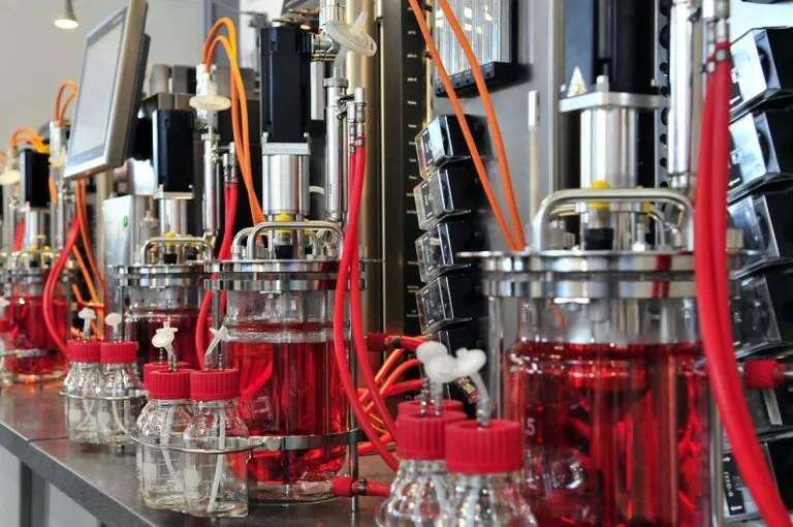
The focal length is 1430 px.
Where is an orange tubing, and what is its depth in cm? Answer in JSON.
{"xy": [86, 233], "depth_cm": 272.1}
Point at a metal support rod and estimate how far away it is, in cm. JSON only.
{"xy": [335, 150], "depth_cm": 166.4}
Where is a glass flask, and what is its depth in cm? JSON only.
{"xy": [288, 390], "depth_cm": 156.2}
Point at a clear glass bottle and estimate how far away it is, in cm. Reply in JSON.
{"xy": [216, 434], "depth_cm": 149.4}
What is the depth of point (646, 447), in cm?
123.0
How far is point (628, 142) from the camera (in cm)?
128.0
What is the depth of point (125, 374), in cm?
194.7
